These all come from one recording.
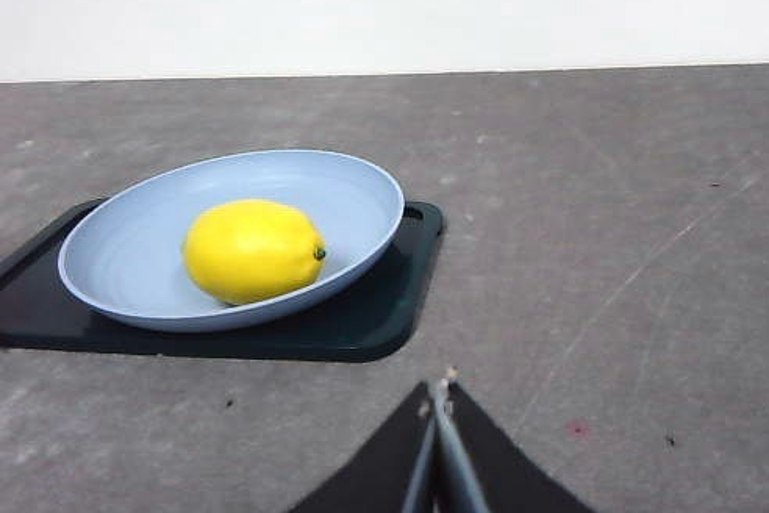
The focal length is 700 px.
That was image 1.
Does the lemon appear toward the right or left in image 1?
Left.
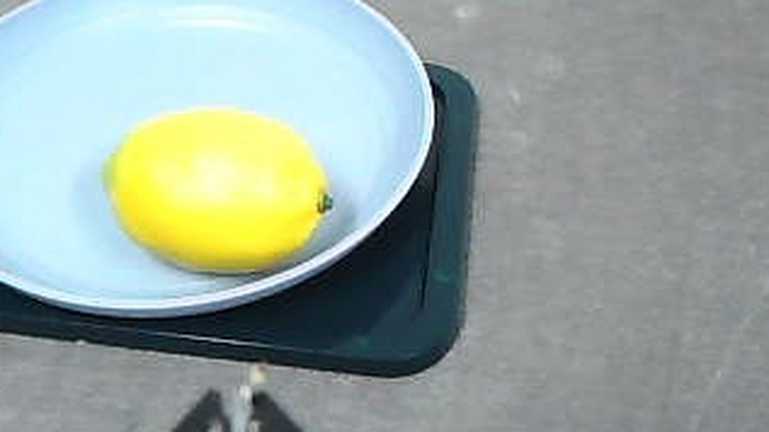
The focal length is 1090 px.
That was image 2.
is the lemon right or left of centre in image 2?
Left.
